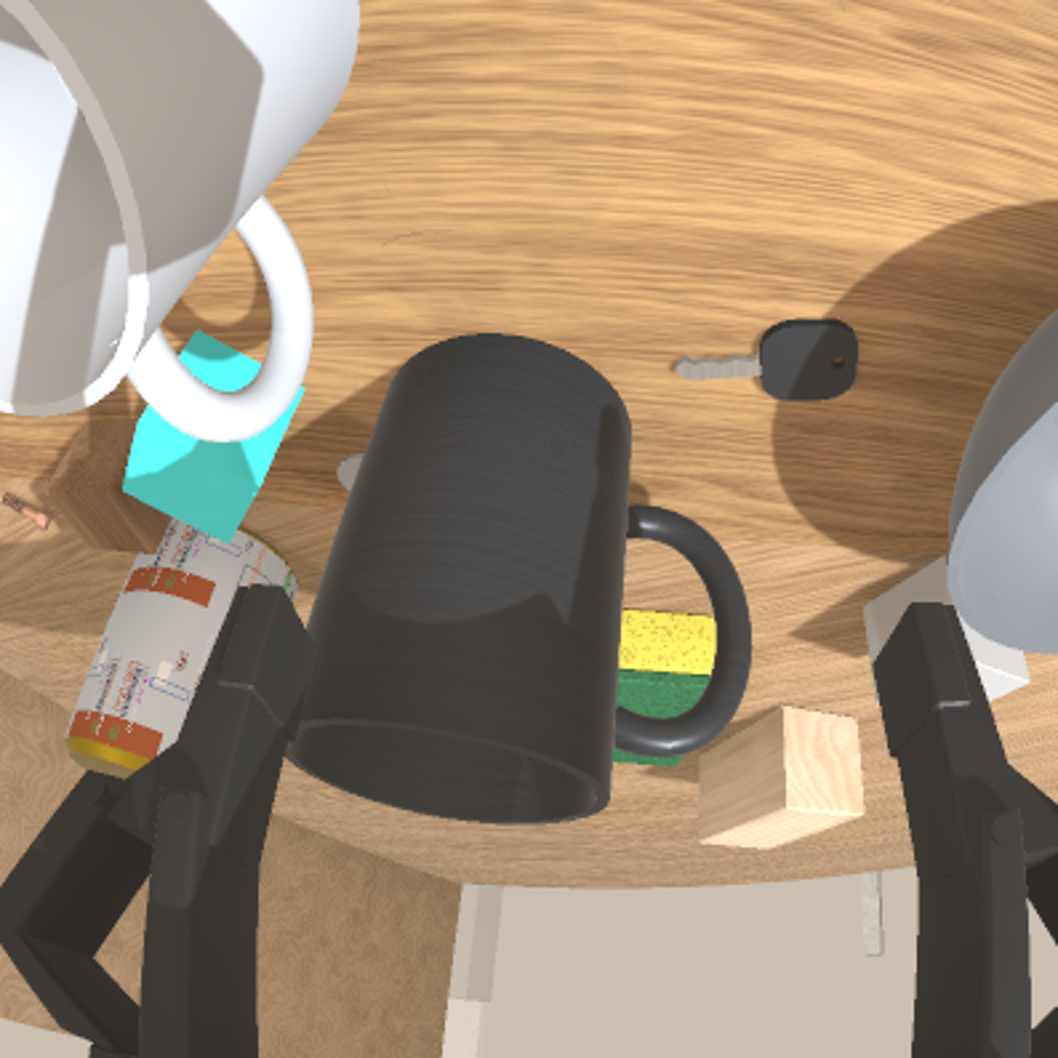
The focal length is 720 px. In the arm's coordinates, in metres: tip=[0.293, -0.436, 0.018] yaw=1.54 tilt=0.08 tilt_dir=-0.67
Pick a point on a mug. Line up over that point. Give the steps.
Mug: pixel (497, 595)
Where the gripper would land: (623, 281)
Offset right in the picture ≈ -0.020 m
Offset up in the picture ≈ -0.021 m
Picture right, in the arm's axes = (cos(yaw), sin(yaw)) = (cos(1.54), sin(1.54)) = (0.031, 1.000)
Picture up, in the arm's axes = (-sin(yaw), cos(yaw)) = (-1.000, 0.031)
Move = offset right * picture right + offset up * picture up = -0.020 * (0.031, 1.000) + (-0.021) * (-1.000, 0.031) = (0.020, -0.021) m
New position = tip + move = (0.293, -0.436) + (0.020, -0.021) = (0.313, -0.457) m
Length of the move = sqrt(0.020^2 + (-0.021)^2) = 0.029 m
Lined up before moving (within 0.02 m)? 0.029 >= 0.02, so no
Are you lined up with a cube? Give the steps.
Cube: pixel (201, 467)
Where the gripper would land: (623, 281)
Offset right in the picture ≈ -0.113 m
Offset up in the picture ≈ -0.034 m
Picture right, in the arm's axes = (cos(yaw), sin(yaw)) = (cos(1.54), sin(1.54)) = (0.031, 1.000)
Picture up, in the arm's axes = (-sin(yaw), cos(yaw)) = (-1.000, 0.031)
Move = offset right * picture right + offset up * picture up = -0.113 * (0.031, 1.000) + (-0.034) * (-1.000, 0.031) = (0.030, -0.114) m
New position = tip + move = (0.293, -0.436) + (0.030, -0.114) = (0.323, -0.550) m
Length of the move = sqrt(0.030^2 + (-0.114)^2) = 0.118 m
Lined up (within 0.02 m)? 0.118 >= 0.02, so no
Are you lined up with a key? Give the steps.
Key: pixel (790, 361)
Where the gripper would land: (623, 281)
Offset right in the picture ≈ 0.046 m
Offset up in the picture ≈ -0.019 m
Picture right, in the arm's axes = (cos(yaw), sin(yaw)) = (cos(1.54), sin(1.54)) = (0.031, 1.000)
Picture up, in the arm's axes = (-sin(yaw), cos(yaw)) = (-1.000, 0.031)
Move = offset right * picture right + offset up * picture up = 0.046 * (0.031, 1.000) + (-0.019) * (-1.000, 0.031) = (0.020, 0.045) m
New position = tip + move = (0.293, -0.436) + (0.020, 0.045) = (0.313, -0.391) m
Length of the move = sqrt(0.020^2 + 0.045^2) = 0.049 m
Lined up (within 0.02 m)? 0.049 >= 0.02, so no
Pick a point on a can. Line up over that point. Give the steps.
Can: pixel (163, 643)
Where the gripper would land: (623, 281)
Offset right in the picture ≈ -0.161 m
Offset up in the picture ≈ -0.112 m
Picture right, in the arm's axes = (cos(yaw), sin(yaw)) = (cos(1.54), sin(1.54)) = (0.031, 1.000)
Picture up, in the arm's axes = (-sin(yaw), cos(yaw)) = (-1.000, 0.031)
Move = offset right * picture right + offset up * picture up = -0.161 * (0.031, 1.000) + (-0.112) * (-1.000, 0.031) = (0.107, -0.164) m
New position = tip + move = (0.293, -0.436) + (0.107, -0.164) = (0.400, -0.600) m
Length of the move = sqrt(0.107^2 + (-0.164)^2) = 0.196 m
Lined up before moving (within 0.02 m)? 0.196 >= 0.02, so no
